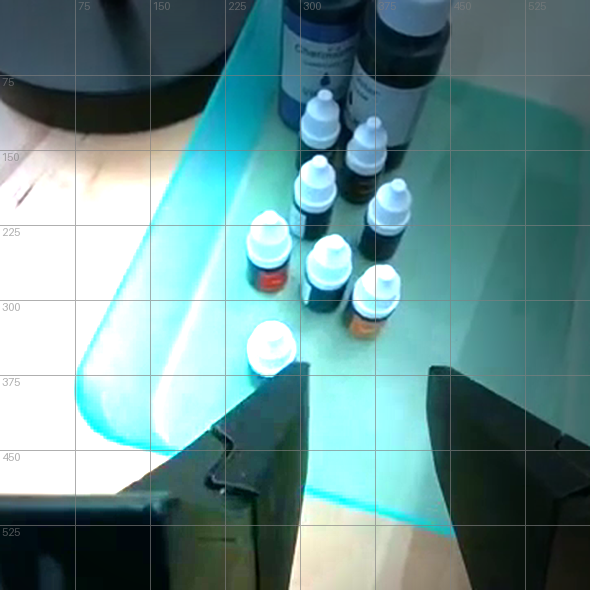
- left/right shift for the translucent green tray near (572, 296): right by 10.7 centimetres
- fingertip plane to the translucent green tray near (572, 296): 14.5 centimetres
